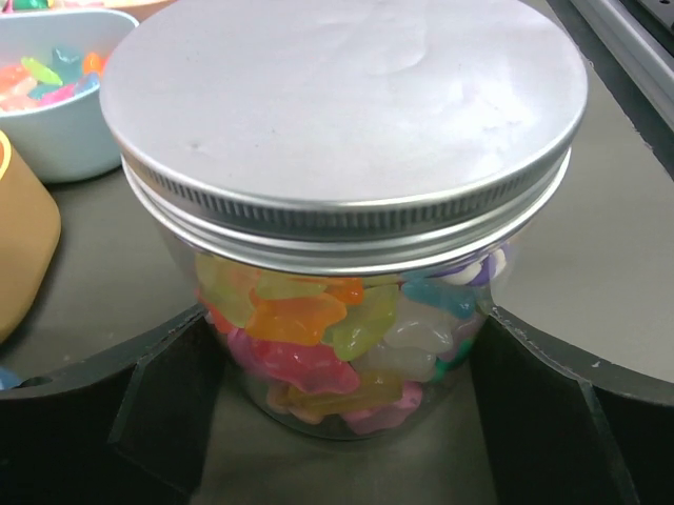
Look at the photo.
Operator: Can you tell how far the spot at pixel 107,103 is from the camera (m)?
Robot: 0.066 m from the camera.
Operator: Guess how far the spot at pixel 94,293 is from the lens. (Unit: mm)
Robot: Roughly 162 mm.
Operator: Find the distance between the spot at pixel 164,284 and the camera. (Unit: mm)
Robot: The spot at pixel 164,284 sits about 164 mm away.
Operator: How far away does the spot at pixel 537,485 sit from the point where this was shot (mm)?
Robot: 89 mm, roughly.
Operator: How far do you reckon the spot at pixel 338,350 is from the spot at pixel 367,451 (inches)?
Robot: It comes to 2.3 in.
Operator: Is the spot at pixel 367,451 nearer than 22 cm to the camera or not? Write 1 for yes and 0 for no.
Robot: 1
